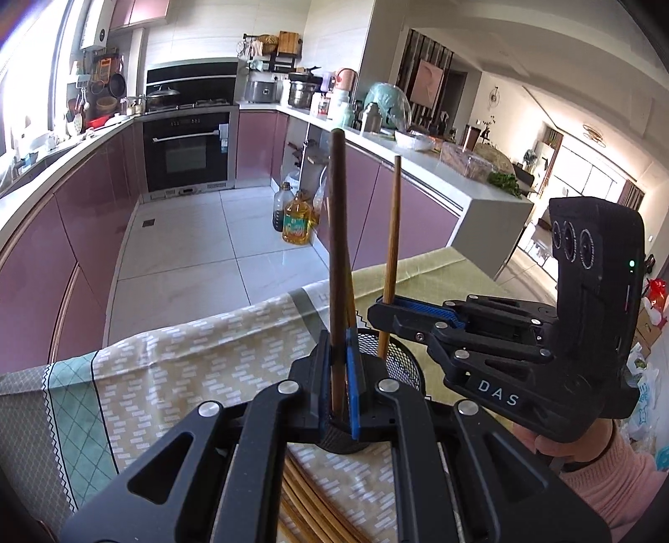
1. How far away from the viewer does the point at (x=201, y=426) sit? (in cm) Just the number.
5.5
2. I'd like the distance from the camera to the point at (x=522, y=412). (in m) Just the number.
0.067
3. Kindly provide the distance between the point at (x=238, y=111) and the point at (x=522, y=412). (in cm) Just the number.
225.1
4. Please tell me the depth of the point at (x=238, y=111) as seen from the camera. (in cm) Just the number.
167.1
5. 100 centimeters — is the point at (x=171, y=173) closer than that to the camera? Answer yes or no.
No
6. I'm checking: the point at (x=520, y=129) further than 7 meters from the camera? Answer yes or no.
No
